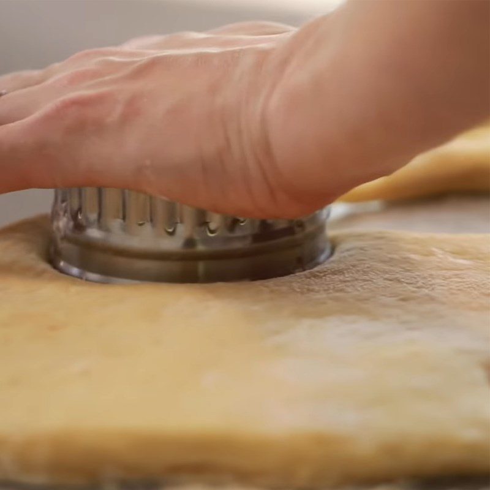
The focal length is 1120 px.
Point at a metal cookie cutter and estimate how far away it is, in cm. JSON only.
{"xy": [176, 241], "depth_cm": 33.8}
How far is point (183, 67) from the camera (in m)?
0.33
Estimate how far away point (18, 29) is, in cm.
50.5
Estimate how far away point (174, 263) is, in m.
0.34
